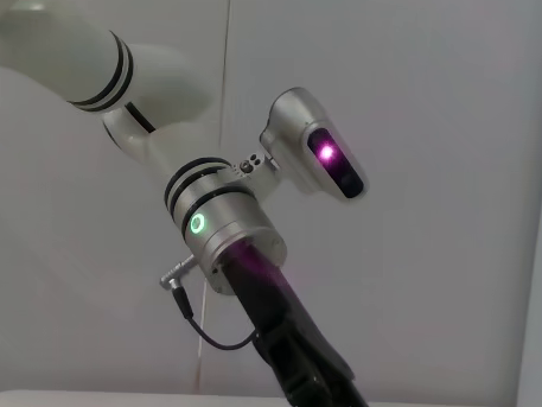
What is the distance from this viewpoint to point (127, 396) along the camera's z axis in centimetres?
77.8

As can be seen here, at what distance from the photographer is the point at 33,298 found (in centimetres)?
77.4

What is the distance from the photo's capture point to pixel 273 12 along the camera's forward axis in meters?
0.778

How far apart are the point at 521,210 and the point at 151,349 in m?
0.458

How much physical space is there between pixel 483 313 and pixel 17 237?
0.540 metres

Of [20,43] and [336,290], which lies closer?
[20,43]

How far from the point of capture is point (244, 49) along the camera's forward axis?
777 millimetres

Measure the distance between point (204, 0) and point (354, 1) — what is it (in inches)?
6.38

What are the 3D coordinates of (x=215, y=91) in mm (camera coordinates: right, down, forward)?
(-60, -119, 774)

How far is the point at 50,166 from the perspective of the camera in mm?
758

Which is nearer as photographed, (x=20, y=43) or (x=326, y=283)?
(x=20, y=43)

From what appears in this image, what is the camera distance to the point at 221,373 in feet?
2.677

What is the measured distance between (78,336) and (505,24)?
0.589 m

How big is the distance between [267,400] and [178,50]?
398 millimetres

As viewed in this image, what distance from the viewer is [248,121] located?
78.5 centimetres

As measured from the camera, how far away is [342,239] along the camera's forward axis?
0.818 metres

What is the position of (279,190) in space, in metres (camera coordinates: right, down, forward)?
(0.009, -0.015, 0.797)

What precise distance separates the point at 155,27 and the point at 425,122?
31.5 centimetres

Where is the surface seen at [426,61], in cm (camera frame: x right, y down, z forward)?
(17.3, -15.8, 81.3)

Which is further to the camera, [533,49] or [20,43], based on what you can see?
[533,49]

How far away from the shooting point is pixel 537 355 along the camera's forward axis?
32.93 inches
